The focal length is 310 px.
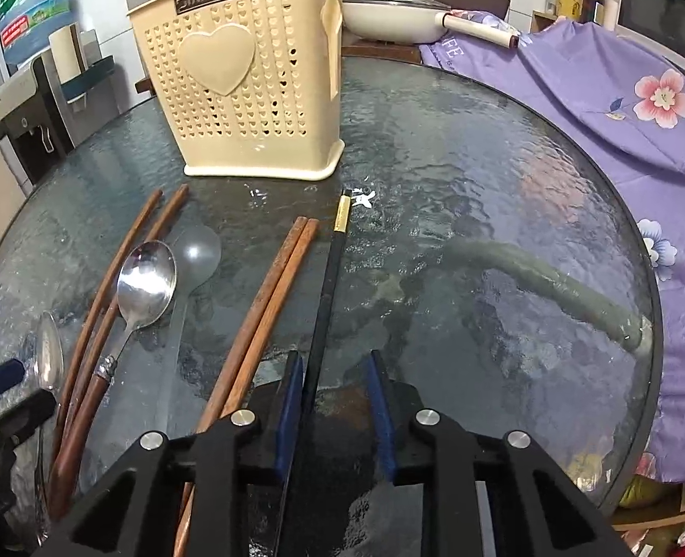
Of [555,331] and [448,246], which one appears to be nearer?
[555,331]

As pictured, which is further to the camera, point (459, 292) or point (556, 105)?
point (556, 105)

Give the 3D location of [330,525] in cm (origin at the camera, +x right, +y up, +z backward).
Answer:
(-0.4, -9.8, -9.3)

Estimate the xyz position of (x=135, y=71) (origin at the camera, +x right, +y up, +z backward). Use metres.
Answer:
(-0.646, 0.660, -0.636)

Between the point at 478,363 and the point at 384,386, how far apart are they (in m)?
0.07

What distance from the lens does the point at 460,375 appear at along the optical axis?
131mm

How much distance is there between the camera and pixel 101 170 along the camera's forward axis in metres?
0.27

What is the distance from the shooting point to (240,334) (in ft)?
0.46

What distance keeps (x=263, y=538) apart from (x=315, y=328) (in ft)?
0.33

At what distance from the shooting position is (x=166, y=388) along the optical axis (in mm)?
127

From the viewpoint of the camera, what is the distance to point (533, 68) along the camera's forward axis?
454 millimetres

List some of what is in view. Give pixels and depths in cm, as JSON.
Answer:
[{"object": "black chopstick", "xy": [328, 287], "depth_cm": 16.0}, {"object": "utensil holder", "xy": [253, 93], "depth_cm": 16.7}]

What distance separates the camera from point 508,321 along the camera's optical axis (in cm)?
14.7

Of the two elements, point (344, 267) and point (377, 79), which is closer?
point (344, 267)

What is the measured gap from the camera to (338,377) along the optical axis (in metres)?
0.13

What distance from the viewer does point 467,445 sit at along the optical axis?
6.1 centimetres

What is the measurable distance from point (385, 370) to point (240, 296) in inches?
3.63

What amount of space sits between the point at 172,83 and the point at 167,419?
0.709 ft
